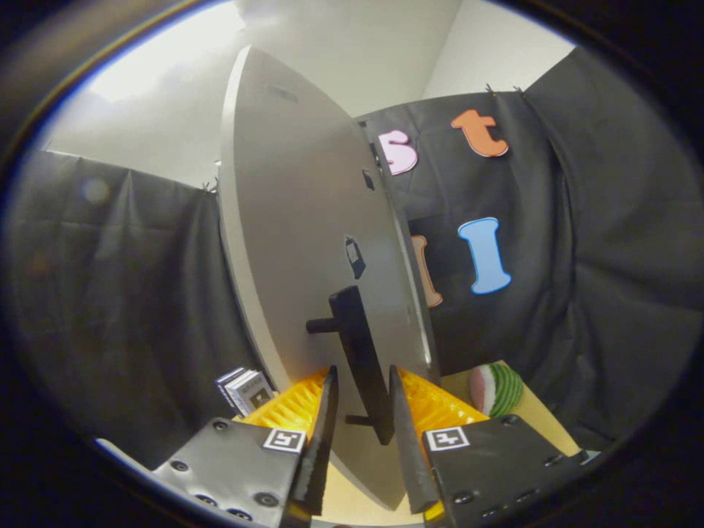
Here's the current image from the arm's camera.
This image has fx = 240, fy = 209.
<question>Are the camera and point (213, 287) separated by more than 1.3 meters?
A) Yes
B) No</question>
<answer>B</answer>
